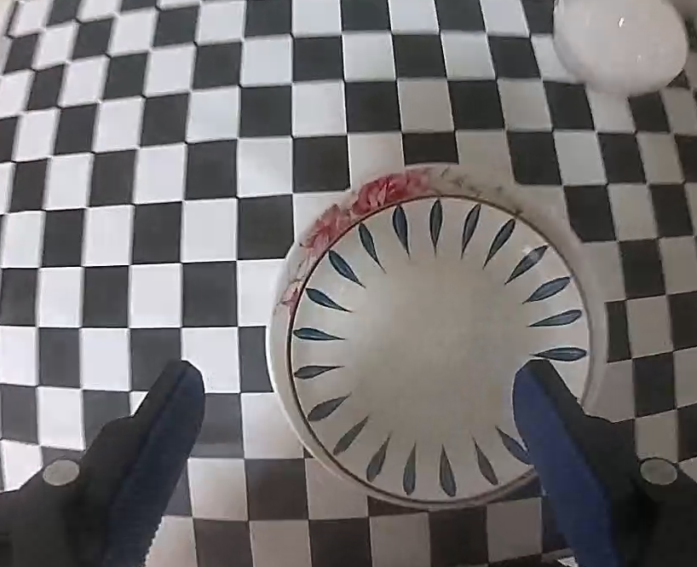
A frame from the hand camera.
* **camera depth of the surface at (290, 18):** 38.7 cm.
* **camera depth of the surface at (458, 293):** 32.8 cm.
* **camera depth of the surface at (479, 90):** 38.1 cm.
